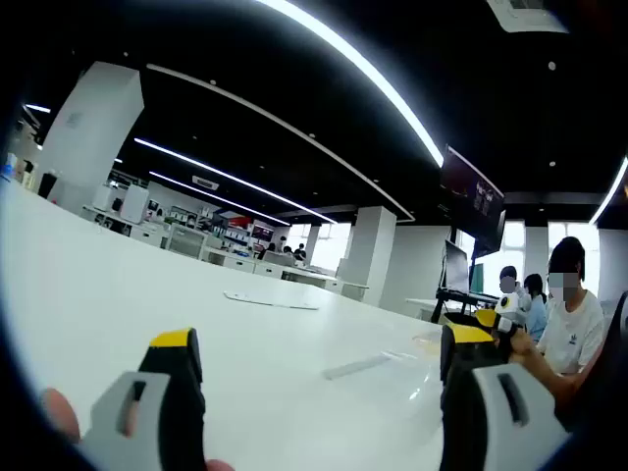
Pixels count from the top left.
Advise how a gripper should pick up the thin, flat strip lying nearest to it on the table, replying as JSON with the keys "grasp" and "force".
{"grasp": "close the jaws across its narrow width, near the middle", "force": "gentle"}
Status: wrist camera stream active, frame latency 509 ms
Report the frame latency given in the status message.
509 ms
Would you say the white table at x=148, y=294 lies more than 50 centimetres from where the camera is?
No
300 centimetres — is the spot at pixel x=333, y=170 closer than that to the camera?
No
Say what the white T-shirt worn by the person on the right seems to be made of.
It seems to be made of soft fabric, probably cotton.
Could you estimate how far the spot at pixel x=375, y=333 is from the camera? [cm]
46.4 centimetres
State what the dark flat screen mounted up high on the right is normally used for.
Displaying video or information
